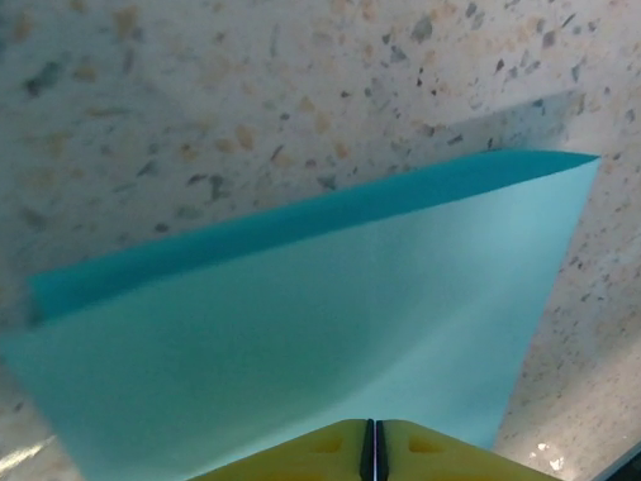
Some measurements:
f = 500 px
In gripper-forward terms, how far away is the light-blue paper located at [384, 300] from the tips? Roughly is fine. ~6 mm
how far up or down should you move the gripper, in its own frame, to line up on the light-blue paper? Roughly is fine. Up: 28 mm
